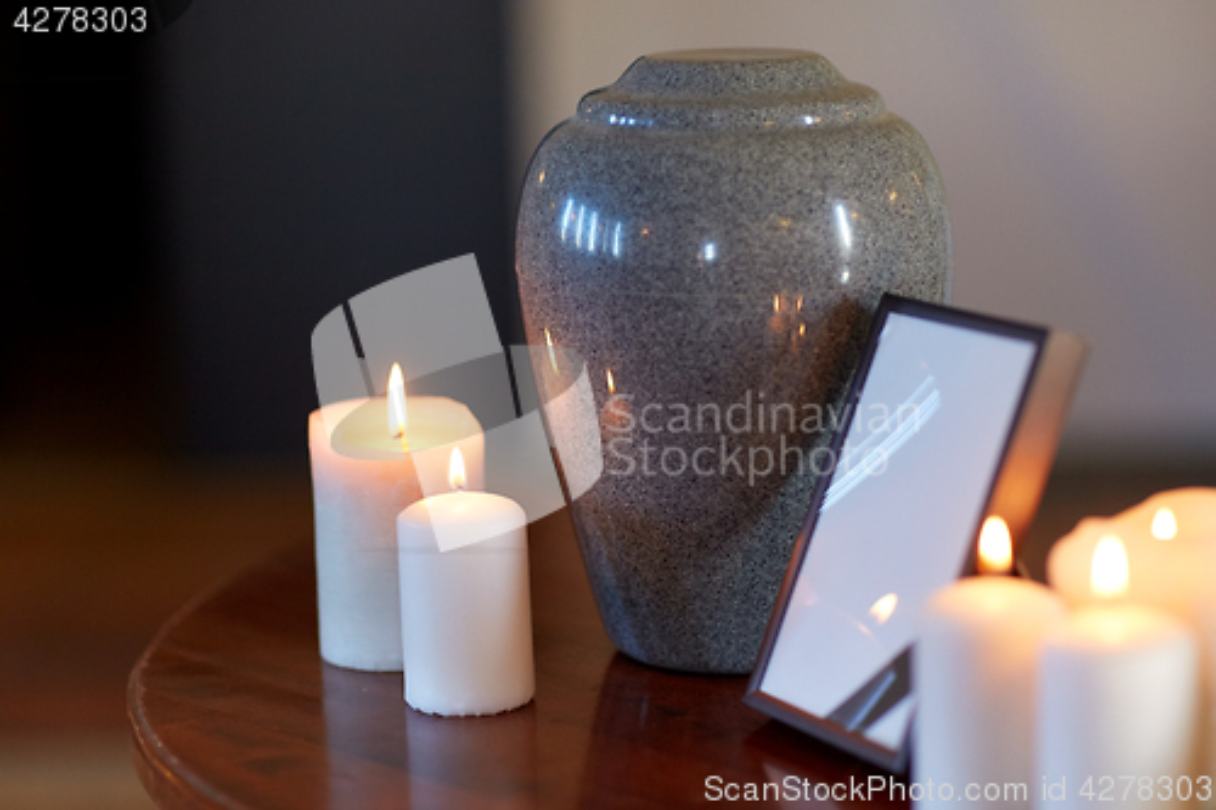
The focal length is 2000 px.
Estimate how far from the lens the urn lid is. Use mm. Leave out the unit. 845
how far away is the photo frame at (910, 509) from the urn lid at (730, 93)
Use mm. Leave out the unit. 194
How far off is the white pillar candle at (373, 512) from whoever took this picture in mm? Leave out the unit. 898
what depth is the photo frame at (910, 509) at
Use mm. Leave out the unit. 786
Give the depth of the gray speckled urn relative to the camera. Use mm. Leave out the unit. 820
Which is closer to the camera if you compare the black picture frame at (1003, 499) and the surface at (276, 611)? black picture frame at (1003, 499)
